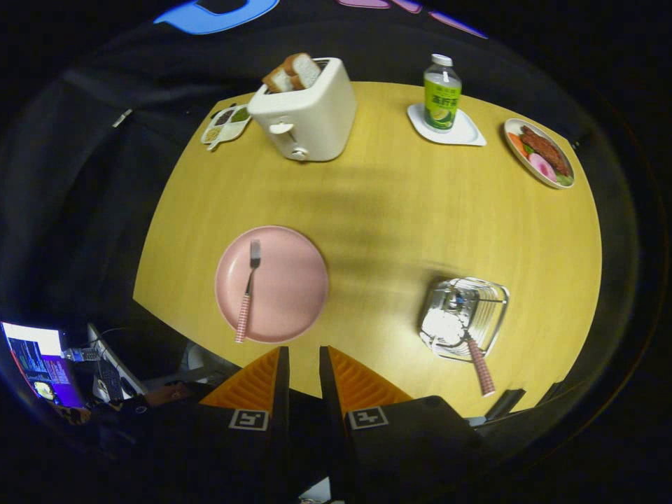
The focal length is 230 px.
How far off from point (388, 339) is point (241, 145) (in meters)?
0.567

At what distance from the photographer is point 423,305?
310mm

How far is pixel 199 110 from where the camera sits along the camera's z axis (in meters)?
0.673

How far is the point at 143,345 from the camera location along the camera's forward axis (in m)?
0.733

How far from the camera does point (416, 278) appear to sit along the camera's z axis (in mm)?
322

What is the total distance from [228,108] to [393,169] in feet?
2.016

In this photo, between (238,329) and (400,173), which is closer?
(238,329)

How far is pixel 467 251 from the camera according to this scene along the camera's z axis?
311 mm

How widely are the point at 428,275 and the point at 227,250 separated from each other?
328 millimetres

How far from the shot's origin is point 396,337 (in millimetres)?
307

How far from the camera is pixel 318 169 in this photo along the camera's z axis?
402 millimetres

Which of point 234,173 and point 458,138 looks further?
point 234,173

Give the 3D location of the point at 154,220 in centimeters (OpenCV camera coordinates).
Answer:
(-49.6, -11.0, 48.5)

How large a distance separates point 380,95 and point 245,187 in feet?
1.363

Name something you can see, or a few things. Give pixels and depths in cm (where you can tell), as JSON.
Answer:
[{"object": "white toaster", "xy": [309, 112], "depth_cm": 25.8}, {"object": "fork", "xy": [247, 295], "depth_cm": 35.6}, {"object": "shiny wire cutlery holder", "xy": [465, 316]}, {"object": "yellow wooden table", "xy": [397, 209], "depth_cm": 35.1}, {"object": "spoon", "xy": [482, 369], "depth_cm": 17.2}]

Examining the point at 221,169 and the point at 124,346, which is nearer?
the point at 221,169

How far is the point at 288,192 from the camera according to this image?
15.87 inches

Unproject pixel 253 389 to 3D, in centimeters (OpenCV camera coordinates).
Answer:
(-3.5, 7.2, 8.2)
